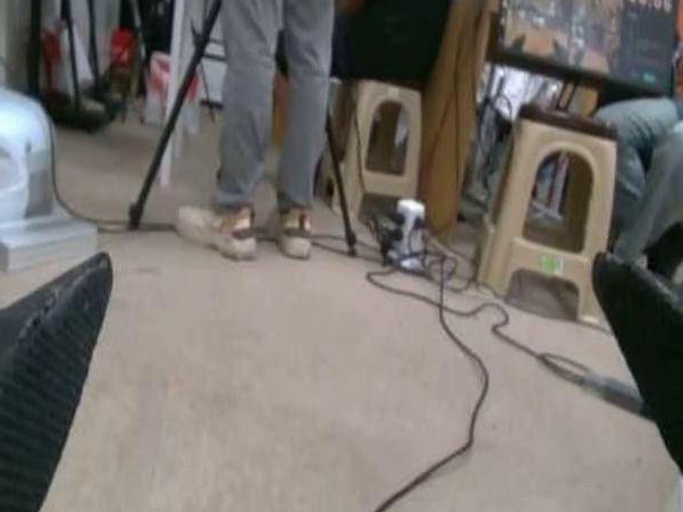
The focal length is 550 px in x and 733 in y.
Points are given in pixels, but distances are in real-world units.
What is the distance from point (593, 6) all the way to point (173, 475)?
163.3 cm

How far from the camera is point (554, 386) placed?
1221mm

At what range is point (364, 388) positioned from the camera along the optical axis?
1.038 m

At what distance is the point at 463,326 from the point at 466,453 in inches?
18.74

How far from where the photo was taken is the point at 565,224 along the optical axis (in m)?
1.741

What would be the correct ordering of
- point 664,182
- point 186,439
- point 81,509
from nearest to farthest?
point 81,509 → point 186,439 → point 664,182

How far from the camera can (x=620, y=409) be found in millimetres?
1213

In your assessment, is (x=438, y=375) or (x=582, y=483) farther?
(x=438, y=375)

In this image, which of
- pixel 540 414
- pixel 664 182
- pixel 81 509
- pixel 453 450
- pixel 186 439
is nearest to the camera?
pixel 81 509

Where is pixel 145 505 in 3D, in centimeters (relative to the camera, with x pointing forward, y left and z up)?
(66.4, 24.0, -23.0)

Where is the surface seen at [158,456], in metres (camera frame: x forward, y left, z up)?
(0.742, 0.251, -0.207)

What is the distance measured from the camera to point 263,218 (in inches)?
61.57

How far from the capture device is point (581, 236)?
5.533 feet

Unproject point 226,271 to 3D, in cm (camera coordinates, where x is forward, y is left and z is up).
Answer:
(132.5, 28.0, -2.9)

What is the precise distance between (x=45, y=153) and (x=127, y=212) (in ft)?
1.145

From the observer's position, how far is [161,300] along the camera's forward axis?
1116 mm

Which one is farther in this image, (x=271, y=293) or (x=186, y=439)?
(x=271, y=293)

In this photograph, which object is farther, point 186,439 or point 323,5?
point 323,5

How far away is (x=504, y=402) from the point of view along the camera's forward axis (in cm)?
111.2

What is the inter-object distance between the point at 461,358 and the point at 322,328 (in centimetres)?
30.9

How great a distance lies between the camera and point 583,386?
4.127 ft

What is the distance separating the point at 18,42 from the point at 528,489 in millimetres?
2014

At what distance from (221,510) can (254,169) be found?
0.832 metres
